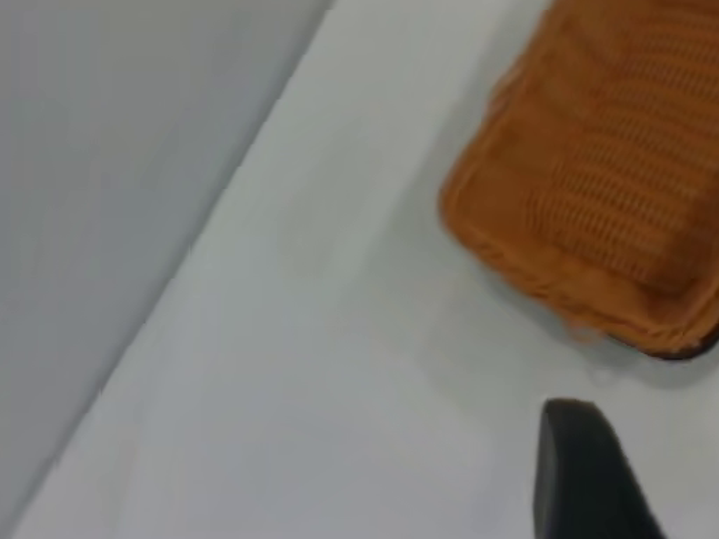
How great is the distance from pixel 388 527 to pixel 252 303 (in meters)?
0.23

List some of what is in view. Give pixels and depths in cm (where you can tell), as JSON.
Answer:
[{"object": "black basket", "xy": [663, 186]}, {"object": "brown basket", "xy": [637, 158], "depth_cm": 58.0}]

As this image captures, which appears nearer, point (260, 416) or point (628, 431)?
point (628, 431)

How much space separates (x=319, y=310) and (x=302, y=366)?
50mm

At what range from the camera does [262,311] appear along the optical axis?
30.13 inches

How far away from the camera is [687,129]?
1.871 feet

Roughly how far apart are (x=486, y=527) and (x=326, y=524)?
0.432 ft

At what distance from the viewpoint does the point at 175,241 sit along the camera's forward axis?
83.3cm

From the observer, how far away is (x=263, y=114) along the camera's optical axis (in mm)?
844

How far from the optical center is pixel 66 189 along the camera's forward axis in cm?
71.4

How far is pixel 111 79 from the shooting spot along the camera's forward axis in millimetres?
700

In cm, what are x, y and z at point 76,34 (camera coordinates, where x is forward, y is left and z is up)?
(66.3, 21.6, 18.0)

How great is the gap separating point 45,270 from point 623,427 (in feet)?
1.58

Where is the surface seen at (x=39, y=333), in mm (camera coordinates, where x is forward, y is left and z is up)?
(761, 279, -56)

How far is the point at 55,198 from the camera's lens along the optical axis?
70.9 centimetres

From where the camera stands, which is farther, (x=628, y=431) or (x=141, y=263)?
(x=141, y=263)

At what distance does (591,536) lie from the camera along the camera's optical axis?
89 millimetres
